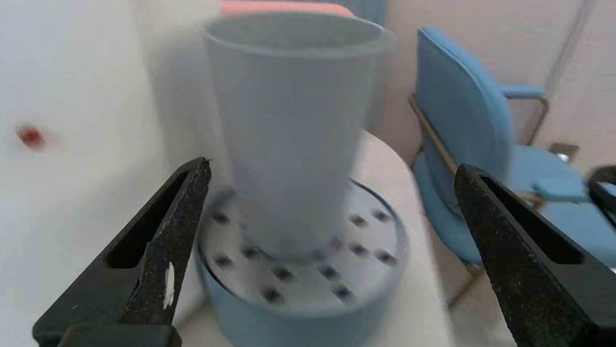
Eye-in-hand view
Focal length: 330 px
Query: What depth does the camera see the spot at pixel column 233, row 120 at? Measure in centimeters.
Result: Approximately 15.3cm
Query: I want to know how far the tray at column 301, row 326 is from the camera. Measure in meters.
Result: Approximately 0.179m
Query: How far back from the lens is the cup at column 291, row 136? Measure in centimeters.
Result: Approximately 14.9cm
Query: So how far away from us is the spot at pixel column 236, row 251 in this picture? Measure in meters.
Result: Approximately 0.199m
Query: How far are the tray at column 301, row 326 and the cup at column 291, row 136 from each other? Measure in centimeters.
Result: Approximately 10.3cm
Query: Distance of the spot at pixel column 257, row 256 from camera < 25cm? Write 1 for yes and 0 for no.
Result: 1
